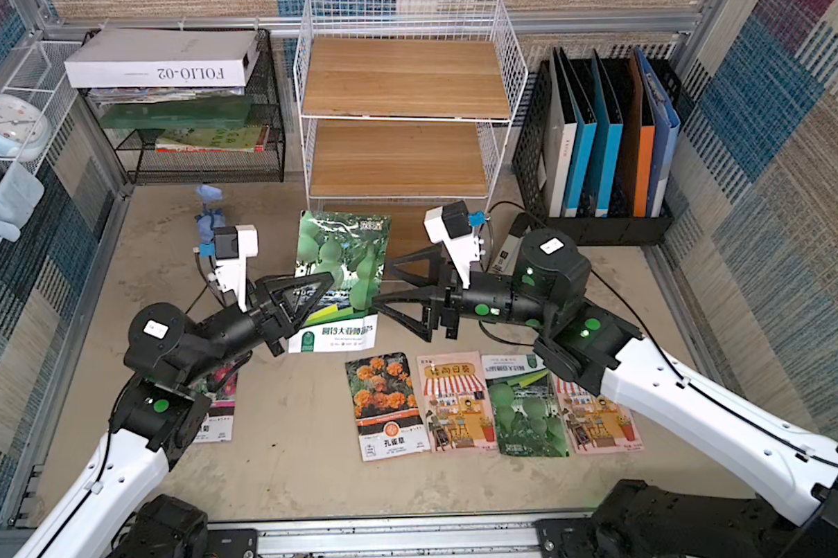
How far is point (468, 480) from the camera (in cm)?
82.1
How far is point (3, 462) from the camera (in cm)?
85.0
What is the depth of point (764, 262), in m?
0.854
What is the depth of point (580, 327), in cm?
56.4
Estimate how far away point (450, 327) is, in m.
0.592
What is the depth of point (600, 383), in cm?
53.6
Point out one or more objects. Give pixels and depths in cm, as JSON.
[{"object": "pink shop seed bag", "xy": [458, 415], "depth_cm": 87.8}, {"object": "orange marigold seed bag", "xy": [388, 412], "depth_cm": 88.0}, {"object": "white file folder", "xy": [562, 127], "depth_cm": 88.3}, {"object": "green plastic case", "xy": [234, 114], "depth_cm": 101.5}, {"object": "black white remote", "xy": [519, 226], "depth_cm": 108.1}, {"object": "white round clock", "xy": [16, 127], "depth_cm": 77.0}]
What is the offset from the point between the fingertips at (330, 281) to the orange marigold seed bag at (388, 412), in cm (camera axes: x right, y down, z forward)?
8.6, 24.5, 24.6
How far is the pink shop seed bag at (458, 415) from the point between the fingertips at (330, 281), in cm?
40.4
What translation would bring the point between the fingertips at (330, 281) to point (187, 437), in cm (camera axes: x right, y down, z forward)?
-14.7, 15.7, -8.0
